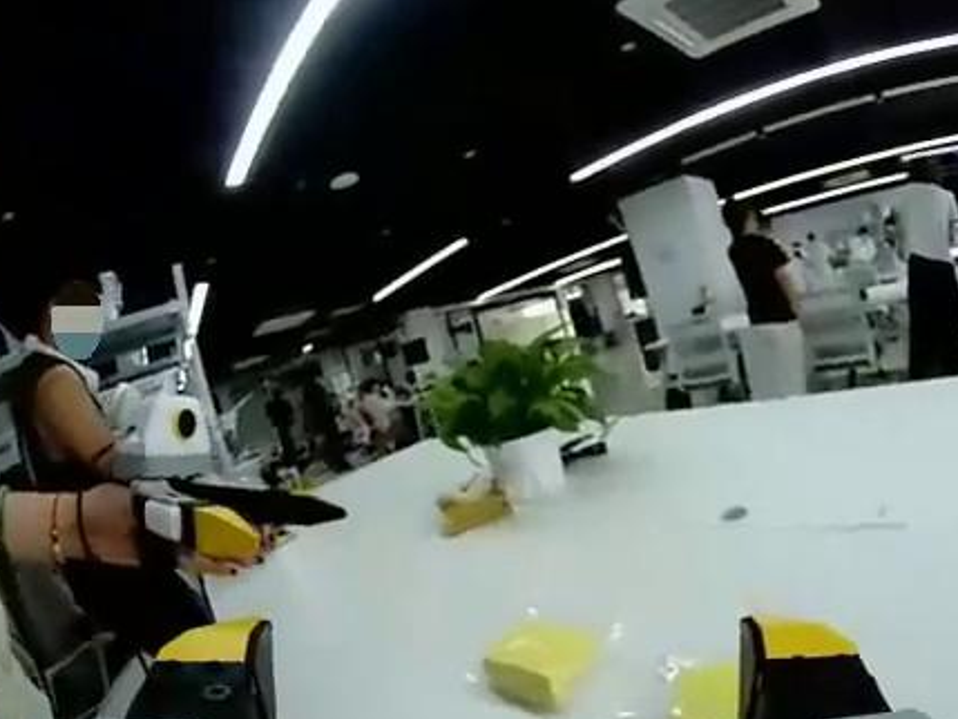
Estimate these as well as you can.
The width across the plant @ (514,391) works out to 17.8 cm.
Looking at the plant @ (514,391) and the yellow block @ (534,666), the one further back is the plant.
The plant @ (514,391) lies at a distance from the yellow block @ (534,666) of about 57.5 cm.
